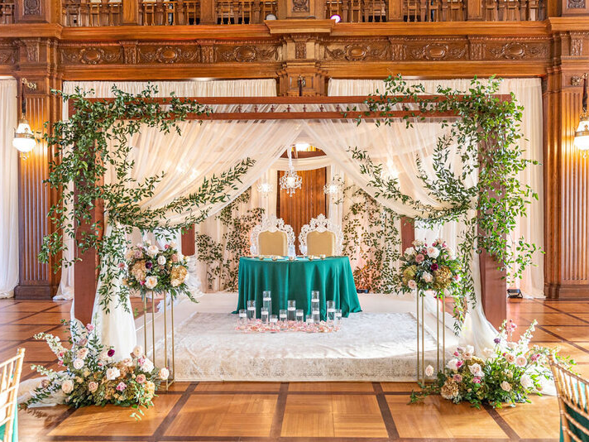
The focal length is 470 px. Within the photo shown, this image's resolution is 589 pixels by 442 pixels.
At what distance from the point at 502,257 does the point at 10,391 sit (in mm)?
3244

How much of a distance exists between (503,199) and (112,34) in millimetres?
6323

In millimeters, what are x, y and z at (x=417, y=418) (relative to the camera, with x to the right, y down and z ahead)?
(810, 1299, 3056)

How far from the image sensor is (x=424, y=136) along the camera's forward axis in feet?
12.6

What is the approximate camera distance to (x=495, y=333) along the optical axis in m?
3.61

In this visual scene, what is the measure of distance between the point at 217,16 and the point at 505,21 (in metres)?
4.44

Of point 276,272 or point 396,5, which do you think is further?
point 396,5

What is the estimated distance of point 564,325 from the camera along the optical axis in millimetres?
5390

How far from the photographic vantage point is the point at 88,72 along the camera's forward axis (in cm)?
743

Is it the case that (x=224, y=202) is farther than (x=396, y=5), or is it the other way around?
(x=396, y=5)

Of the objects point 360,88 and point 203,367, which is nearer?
point 203,367

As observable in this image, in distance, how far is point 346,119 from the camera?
3873 mm

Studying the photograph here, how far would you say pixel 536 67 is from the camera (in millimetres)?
7055

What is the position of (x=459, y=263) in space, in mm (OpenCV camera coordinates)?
(1280, 330, 3586)

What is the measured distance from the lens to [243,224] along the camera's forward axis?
27.4ft

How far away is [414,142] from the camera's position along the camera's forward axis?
12.5ft

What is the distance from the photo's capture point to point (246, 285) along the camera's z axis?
18.4ft

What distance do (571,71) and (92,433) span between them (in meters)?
7.58

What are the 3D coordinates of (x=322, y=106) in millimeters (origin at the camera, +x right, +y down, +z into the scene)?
(230, -945, 3845)

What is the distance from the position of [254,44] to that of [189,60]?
1.04 metres

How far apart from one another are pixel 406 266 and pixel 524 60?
5.12 m

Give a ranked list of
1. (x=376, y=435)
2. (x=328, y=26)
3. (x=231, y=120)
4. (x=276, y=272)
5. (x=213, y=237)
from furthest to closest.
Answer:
(x=213, y=237), (x=328, y=26), (x=276, y=272), (x=231, y=120), (x=376, y=435)

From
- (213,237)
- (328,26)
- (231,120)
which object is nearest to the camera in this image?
(231,120)
